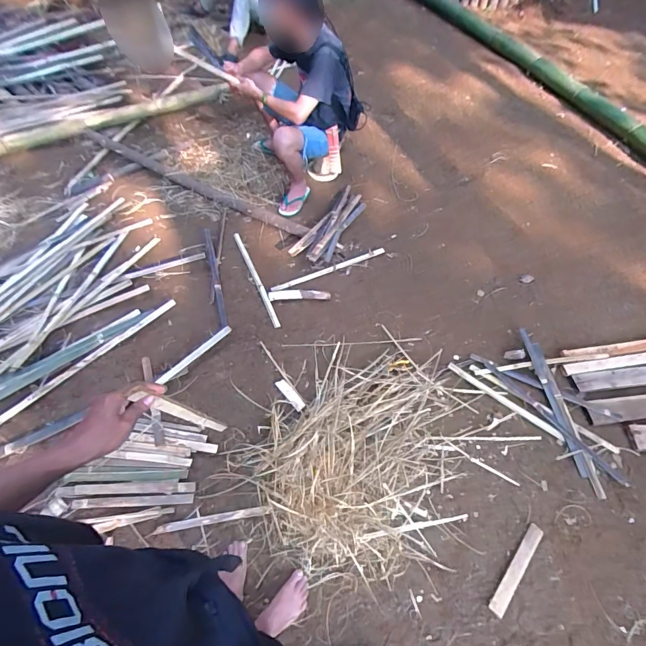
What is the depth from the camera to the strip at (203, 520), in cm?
128.6
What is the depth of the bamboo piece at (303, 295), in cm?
187.1
